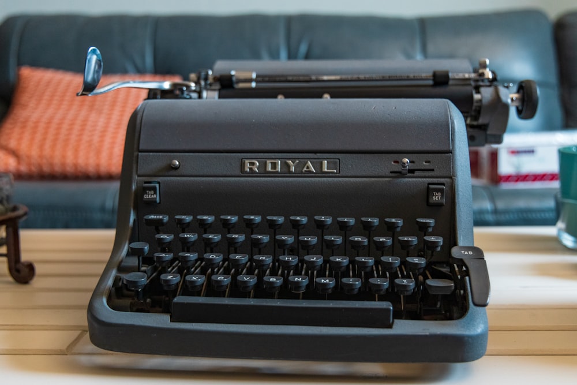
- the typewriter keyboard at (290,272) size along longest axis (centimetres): 26.4
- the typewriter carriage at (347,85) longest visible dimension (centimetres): 44.7
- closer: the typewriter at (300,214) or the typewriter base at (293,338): typewriter base
